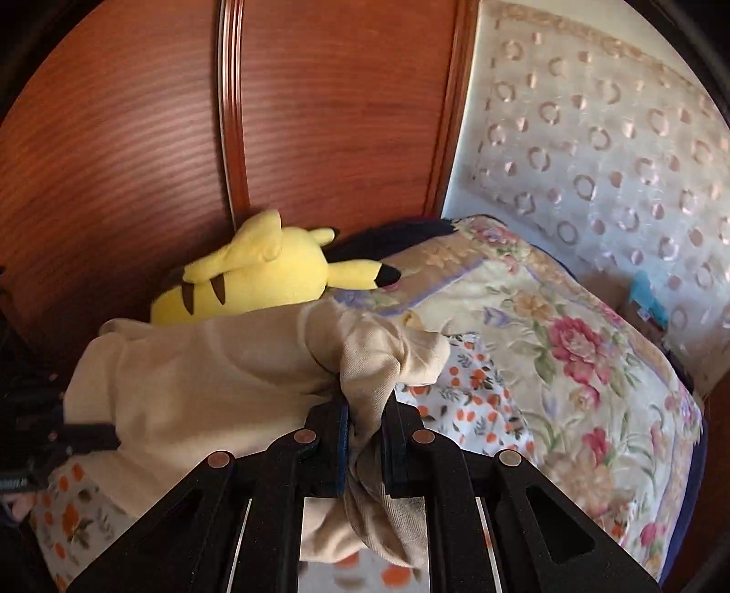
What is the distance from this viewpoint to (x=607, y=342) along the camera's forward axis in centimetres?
65.8

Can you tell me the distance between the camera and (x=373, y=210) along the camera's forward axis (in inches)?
32.95

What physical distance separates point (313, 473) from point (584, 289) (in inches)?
45.06

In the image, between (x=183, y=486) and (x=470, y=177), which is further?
(x=470, y=177)

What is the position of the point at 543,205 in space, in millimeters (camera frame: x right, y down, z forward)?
(1056, -636, 1362)

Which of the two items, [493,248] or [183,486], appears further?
[493,248]

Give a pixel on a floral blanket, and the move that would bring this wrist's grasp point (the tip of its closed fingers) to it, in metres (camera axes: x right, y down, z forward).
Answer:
(570, 347), offset (0.570, 0.057, 0.510)

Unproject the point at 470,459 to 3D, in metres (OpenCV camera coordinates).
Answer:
(0.031, 0.043, 0.073)

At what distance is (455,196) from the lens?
1.825 metres

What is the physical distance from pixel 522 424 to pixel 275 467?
0.550 meters

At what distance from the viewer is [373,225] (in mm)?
877

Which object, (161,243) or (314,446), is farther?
(161,243)

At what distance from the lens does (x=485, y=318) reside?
0.679 meters

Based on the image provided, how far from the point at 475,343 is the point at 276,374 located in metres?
0.558

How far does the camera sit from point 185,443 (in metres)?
0.108

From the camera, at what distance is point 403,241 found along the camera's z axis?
0.785 meters

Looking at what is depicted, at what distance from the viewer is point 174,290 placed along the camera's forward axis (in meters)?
0.408

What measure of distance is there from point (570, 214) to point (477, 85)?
3.167 feet

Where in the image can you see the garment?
[205,374]
